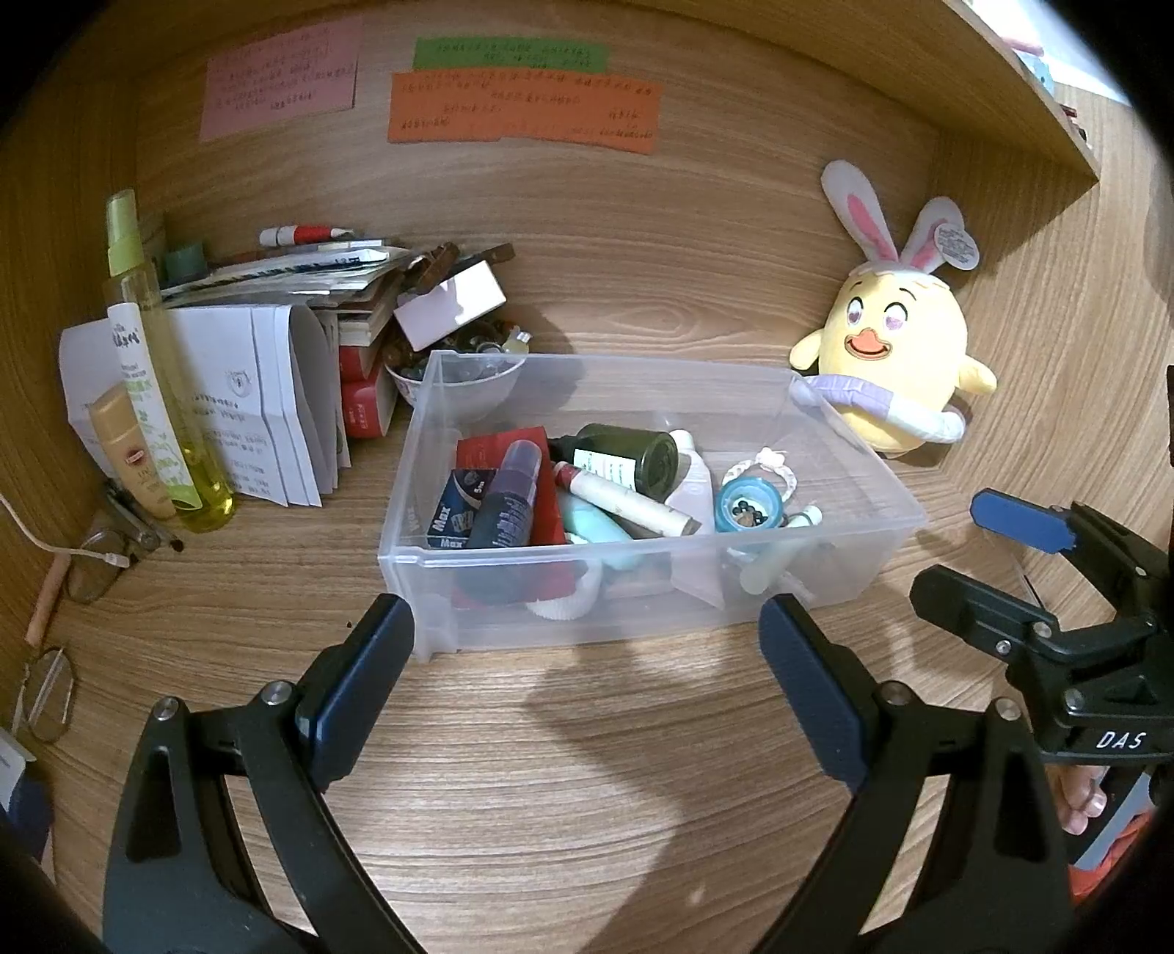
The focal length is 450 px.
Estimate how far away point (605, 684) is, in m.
0.19
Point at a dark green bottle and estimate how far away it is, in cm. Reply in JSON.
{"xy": [633, 459], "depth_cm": 23.8}
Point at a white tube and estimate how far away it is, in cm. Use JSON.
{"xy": [613, 498], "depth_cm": 23.7}
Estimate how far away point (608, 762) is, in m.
0.16
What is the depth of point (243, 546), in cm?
21.7
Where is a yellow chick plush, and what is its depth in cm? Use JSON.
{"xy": [890, 343], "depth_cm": 30.2}
